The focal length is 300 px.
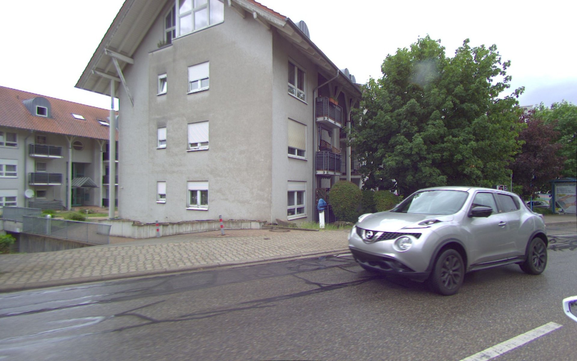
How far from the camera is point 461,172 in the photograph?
15009 mm

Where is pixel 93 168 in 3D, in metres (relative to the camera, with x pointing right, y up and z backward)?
(-24.14, 1.65, -36.23)

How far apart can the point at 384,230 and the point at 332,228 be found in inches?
226

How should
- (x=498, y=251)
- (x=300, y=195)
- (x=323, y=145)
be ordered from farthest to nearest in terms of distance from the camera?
(x=323, y=145)
(x=300, y=195)
(x=498, y=251)

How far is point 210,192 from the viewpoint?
45.6ft

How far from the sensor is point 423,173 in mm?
13099

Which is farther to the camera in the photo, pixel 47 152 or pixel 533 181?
pixel 47 152

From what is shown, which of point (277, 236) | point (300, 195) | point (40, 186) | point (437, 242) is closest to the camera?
point (437, 242)

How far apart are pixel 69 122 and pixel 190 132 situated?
27695 mm

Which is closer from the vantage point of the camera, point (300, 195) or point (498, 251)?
point (498, 251)

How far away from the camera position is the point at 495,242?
4.98 metres

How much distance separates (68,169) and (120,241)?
24.5 metres

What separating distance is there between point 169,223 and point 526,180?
22432mm

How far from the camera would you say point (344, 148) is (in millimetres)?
21504

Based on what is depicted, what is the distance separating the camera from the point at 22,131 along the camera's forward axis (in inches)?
1150

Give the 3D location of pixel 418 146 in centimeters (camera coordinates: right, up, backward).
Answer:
(526, 142, -1221)

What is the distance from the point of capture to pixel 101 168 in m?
37.0

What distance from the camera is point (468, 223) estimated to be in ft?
15.6

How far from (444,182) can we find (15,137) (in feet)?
123

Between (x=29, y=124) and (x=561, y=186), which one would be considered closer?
(x=561, y=186)

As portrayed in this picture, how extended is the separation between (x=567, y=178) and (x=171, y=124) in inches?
1099

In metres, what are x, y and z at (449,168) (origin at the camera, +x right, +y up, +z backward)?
(7.17, 0.64, -13.34)

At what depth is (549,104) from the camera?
72.3 ft
